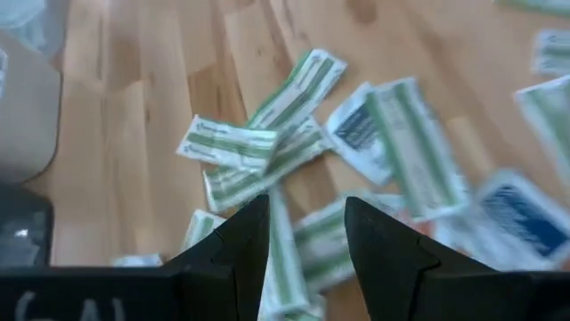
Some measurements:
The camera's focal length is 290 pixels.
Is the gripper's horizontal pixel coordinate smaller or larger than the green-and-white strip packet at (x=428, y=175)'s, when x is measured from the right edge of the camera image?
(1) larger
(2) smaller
1

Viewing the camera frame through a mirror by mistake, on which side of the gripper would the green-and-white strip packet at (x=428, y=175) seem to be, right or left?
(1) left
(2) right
1

